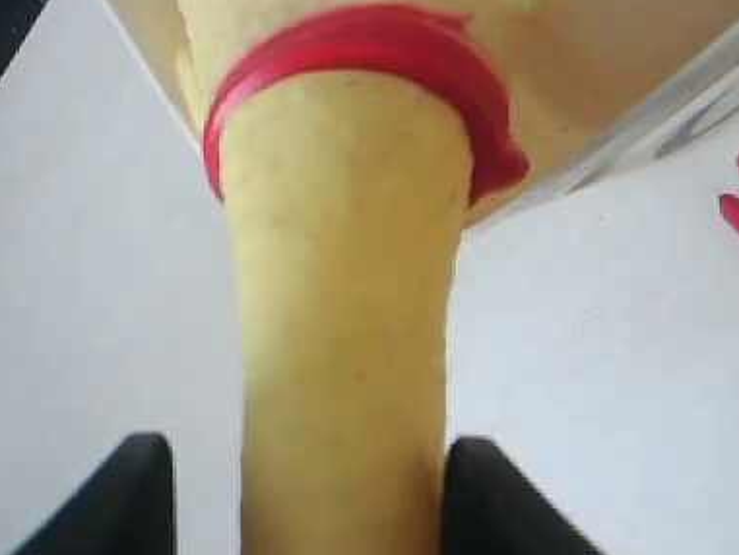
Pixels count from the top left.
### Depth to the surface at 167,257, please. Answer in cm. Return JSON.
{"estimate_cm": 43.0}

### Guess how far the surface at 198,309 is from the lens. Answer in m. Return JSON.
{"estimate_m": 0.422}

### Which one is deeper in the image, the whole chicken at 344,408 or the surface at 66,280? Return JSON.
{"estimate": "surface at 66,280"}

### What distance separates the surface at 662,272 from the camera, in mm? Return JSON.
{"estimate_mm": 306}

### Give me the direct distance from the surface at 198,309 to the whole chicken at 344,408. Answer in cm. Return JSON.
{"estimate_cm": 32.1}

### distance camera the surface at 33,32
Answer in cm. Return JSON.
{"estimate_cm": 46.3}

